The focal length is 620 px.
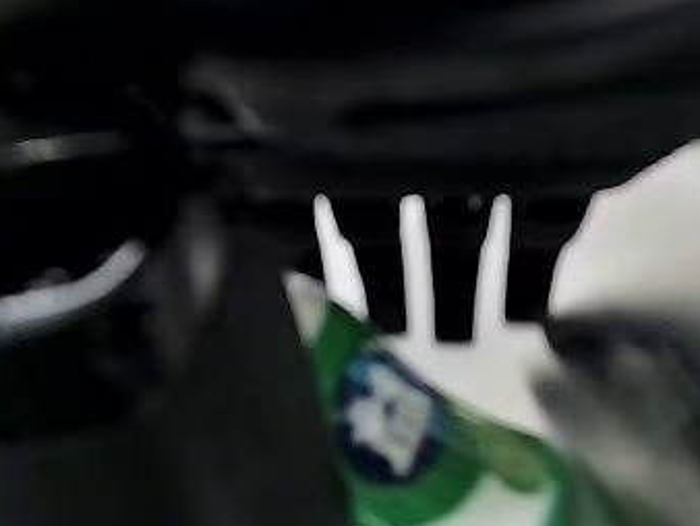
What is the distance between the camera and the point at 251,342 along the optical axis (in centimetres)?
7.1

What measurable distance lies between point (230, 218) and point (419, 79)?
24 millimetres

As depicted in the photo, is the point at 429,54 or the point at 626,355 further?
the point at 626,355

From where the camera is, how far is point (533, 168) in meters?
0.07

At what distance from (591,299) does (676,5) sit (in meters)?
0.12

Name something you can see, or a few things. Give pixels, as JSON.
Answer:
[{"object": "can", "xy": [444, 479]}]

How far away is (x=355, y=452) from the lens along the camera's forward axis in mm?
99

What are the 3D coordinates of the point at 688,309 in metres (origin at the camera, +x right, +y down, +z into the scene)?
(0.090, 0.012, 0.155)

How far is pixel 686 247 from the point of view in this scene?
0.17 meters

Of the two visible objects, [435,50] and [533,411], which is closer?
[435,50]

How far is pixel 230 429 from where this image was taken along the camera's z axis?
0.07 meters

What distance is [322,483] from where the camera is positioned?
79mm

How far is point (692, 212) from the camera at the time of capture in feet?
0.54

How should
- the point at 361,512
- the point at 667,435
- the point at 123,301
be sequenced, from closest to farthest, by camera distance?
the point at 123,301
the point at 361,512
the point at 667,435

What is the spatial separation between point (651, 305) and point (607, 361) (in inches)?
0.81

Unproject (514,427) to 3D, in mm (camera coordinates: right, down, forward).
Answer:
(31, 31, 113)

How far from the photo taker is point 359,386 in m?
0.10

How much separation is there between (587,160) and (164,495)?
6.1 cm
